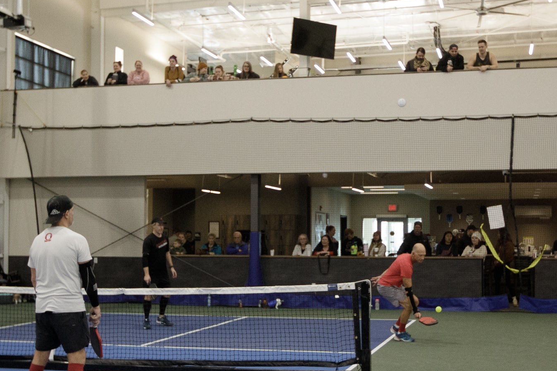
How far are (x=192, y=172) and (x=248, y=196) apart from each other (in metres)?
6.17

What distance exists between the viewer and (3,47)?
18.0m

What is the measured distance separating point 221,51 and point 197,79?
1064 cm

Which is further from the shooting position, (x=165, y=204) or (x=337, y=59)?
(x=337, y=59)

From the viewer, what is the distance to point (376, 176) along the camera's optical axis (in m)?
18.6

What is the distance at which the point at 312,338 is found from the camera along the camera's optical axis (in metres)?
11.0

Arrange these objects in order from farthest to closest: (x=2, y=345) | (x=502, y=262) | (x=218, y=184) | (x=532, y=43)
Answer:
(x=532, y=43)
(x=218, y=184)
(x=502, y=262)
(x=2, y=345)

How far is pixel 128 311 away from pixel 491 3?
49.8 feet

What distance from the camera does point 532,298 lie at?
590 inches

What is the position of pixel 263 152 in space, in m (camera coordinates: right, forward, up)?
(-0.33, 16.06, 0.72)

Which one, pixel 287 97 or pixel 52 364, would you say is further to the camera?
pixel 287 97

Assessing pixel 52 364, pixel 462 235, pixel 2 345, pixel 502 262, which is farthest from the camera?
pixel 462 235

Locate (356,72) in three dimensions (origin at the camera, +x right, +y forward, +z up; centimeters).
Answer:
(208, 1899, 299)

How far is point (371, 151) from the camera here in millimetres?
15553

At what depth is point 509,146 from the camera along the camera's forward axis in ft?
48.3

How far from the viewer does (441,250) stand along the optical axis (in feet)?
54.1

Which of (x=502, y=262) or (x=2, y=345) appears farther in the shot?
(x=502, y=262)

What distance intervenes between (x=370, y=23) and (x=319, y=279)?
1111cm

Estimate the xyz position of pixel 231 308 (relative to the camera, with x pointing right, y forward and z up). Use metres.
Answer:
(-1.06, 16.36, -2.83)

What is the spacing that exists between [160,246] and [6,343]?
10.1 feet

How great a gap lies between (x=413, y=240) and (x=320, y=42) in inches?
213

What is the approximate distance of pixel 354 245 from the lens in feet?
57.3

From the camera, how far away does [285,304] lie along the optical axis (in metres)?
16.3
